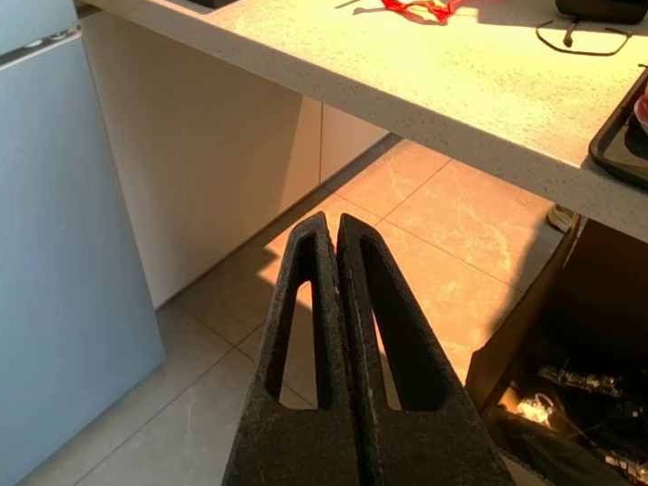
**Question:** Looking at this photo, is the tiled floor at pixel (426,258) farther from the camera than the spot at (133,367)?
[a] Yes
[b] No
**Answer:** [a]

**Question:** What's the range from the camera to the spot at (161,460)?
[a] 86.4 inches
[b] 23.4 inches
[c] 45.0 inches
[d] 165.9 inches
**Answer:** [c]

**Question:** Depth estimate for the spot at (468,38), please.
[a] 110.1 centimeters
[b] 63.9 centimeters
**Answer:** [b]

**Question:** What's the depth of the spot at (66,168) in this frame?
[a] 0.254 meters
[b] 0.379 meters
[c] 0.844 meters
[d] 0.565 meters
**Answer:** [c]

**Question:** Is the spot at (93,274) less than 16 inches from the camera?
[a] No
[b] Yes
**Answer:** [a]

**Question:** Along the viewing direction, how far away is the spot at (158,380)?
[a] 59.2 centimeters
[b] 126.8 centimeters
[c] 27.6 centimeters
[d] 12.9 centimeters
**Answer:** [b]

